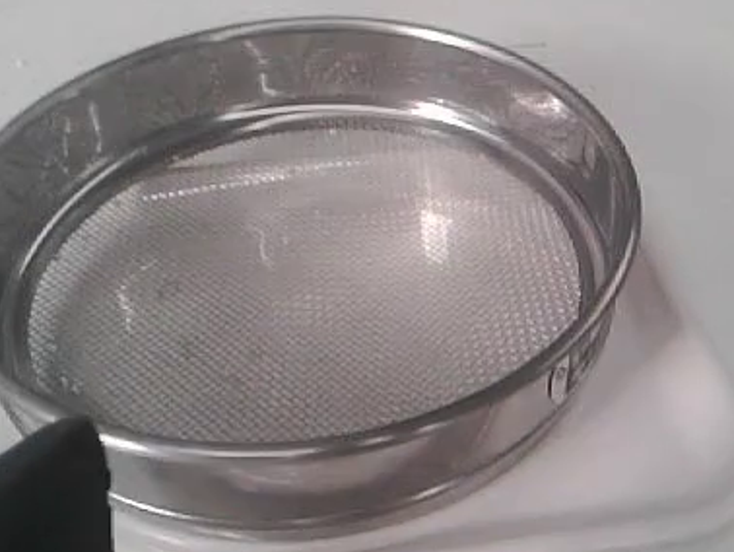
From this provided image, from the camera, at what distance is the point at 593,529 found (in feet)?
0.853

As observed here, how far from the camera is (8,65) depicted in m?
0.481

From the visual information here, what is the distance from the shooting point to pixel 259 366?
311mm

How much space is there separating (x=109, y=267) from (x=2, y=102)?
0.153 meters

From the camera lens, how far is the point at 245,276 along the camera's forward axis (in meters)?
0.342

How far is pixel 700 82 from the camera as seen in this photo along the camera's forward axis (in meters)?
0.441

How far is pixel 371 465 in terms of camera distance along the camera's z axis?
23.8 cm

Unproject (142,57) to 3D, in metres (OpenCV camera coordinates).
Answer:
(-0.080, -0.079, 0.351)

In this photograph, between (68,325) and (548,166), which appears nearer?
(68,325)

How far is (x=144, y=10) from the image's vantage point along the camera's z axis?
52.2 cm

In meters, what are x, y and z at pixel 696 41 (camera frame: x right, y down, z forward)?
(0.167, -0.119, 0.470)

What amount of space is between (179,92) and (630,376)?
0.197 meters

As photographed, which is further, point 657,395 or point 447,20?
point 447,20

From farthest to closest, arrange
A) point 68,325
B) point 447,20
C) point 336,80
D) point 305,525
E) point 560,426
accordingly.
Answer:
point 447,20 → point 336,80 → point 68,325 → point 560,426 → point 305,525

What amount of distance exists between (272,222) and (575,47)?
20.1cm

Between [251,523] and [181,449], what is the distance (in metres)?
0.037

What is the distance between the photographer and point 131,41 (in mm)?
495

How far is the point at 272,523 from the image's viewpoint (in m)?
0.256

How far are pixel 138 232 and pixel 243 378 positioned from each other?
8.3 centimetres

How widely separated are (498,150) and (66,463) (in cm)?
28.1

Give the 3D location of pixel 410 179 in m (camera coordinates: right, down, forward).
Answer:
(0.017, -0.038, 0.373)

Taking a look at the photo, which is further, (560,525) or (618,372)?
(618,372)

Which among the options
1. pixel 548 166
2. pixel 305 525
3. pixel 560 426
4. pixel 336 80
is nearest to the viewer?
pixel 305 525
